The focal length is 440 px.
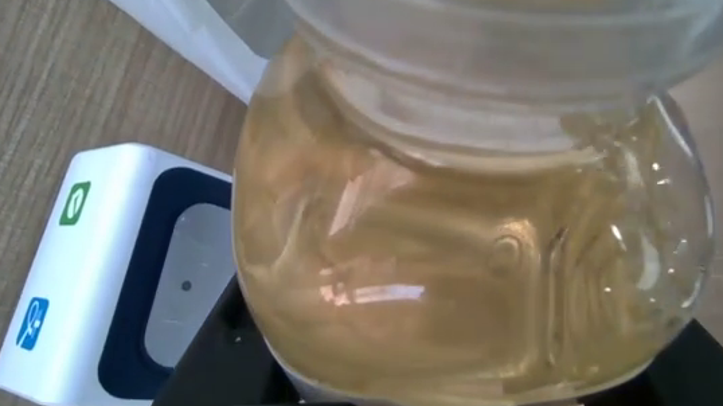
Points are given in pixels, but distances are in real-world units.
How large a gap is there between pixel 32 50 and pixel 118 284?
9.9 cm

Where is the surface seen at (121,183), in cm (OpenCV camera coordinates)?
(-8.6, -0.7, 16.1)

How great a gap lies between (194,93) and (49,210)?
85 millimetres

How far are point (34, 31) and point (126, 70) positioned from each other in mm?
34

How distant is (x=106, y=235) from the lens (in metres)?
0.156

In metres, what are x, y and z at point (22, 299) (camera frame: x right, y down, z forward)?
(-0.127, 0.036, 0.168)

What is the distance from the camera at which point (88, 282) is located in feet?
0.497

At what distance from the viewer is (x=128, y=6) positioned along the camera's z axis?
0.188 metres

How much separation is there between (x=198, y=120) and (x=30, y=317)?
113mm

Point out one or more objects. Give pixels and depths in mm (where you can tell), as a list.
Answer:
- jar (469,244)
- scanner (120,304): 154 mm

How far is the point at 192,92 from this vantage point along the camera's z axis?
8.84 inches

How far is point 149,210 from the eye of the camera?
0.533ft

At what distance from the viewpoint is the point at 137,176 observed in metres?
0.162

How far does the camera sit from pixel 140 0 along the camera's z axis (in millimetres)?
179

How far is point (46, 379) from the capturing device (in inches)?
5.56
